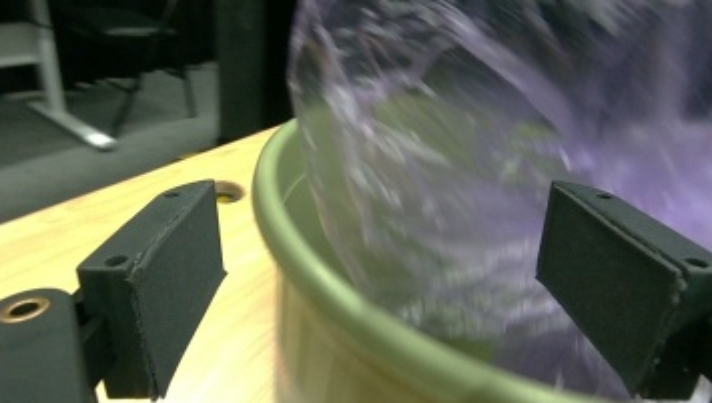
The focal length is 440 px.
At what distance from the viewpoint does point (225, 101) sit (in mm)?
1582

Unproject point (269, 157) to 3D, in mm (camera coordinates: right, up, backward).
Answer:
(-35, 18, -177)

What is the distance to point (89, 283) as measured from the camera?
67 mm

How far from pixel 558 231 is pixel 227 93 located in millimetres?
1612

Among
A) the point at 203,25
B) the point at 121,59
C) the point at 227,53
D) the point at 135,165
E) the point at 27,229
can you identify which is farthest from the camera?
the point at 203,25

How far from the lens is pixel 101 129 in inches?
72.23

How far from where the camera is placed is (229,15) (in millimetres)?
1431

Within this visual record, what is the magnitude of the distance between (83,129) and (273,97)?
33.47 inches

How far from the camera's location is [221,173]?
0.54 metres

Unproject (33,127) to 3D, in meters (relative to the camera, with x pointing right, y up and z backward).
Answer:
(-1.339, 0.308, -1.750)

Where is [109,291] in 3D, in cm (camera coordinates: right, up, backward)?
(-3.9, -1.4, -6.7)

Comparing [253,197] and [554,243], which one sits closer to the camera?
[554,243]

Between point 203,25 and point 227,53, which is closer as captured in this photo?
point 227,53

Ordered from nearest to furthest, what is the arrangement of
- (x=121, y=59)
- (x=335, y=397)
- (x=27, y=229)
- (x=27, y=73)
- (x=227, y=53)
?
1. (x=335, y=397)
2. (x=27, y=229)
3. (x=227, y=53)
4. (x=27, y=73)
5. (x=121, y=59)

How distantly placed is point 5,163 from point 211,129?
81.8cm

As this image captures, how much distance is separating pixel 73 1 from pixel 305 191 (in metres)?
2.25

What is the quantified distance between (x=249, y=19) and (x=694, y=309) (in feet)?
5.14

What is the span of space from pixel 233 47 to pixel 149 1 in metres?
0.99

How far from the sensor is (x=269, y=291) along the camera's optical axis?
38.5 cm

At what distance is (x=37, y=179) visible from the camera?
4.850 feet

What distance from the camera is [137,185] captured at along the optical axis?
479 millimetres

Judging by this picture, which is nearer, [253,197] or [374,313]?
[374,313]

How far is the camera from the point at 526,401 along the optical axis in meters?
0.10
